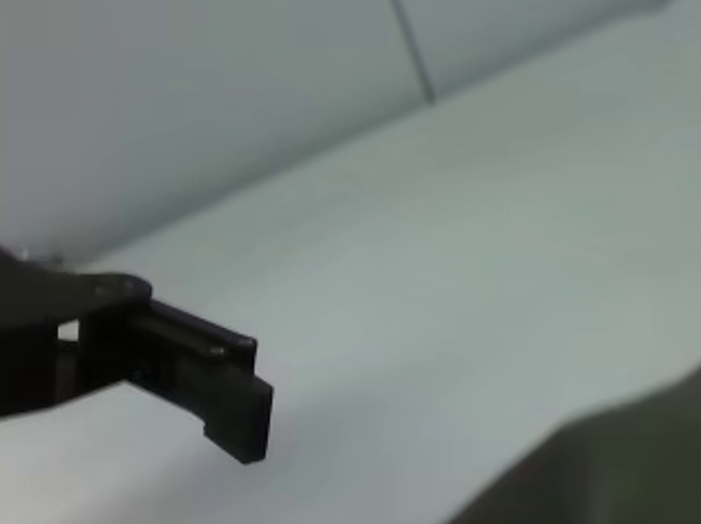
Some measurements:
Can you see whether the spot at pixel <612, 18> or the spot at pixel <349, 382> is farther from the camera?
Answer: the spot at pixel <612, 18>
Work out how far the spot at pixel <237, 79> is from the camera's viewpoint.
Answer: about 86 centimeters
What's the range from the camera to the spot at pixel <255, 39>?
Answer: about 85 centimeters
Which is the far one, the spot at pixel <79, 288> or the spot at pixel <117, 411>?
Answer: the spot at pixel <117, 411>
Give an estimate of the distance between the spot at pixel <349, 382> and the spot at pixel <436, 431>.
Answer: about 7 centimeters
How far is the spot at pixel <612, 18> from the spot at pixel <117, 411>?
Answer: about 46 centimeters
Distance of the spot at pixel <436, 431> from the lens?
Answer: about 53 centimeters
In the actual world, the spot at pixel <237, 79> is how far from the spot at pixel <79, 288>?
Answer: about 46 centimeters
